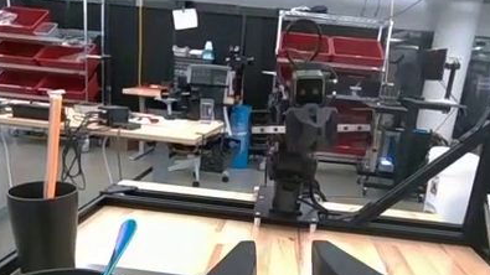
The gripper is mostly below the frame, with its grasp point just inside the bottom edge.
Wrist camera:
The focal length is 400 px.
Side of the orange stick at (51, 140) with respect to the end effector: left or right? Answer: left
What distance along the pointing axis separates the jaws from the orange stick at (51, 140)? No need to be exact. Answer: 300 mm
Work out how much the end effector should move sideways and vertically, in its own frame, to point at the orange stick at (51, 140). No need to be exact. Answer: left: 212 mm, then down: 34 mm
